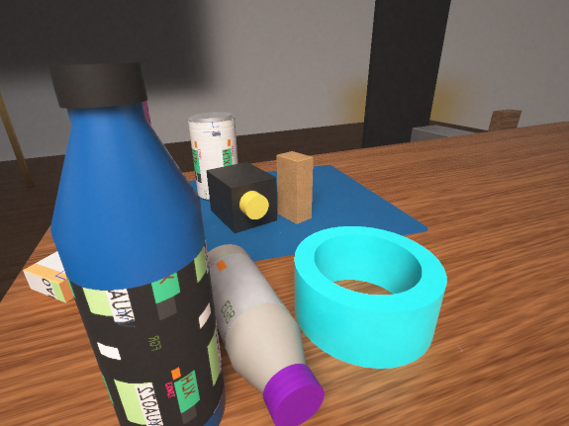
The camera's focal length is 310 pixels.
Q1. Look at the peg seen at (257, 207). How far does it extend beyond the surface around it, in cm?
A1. 1.7 cm.

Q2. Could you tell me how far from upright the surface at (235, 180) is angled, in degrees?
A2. 90 deg.

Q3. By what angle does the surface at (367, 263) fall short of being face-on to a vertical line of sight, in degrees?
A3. 90 deg.

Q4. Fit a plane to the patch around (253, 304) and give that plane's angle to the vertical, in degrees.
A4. 85 deg.

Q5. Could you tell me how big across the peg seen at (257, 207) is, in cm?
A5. 3.0 cm.

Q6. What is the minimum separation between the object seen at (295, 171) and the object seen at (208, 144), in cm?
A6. 8.5 cm.

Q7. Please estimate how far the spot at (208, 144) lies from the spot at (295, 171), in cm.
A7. 13.5 cm.

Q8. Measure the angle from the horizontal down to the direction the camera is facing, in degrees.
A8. 26 deg.

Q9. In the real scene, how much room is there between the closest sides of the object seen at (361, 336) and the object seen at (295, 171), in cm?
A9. 9.8 cm.

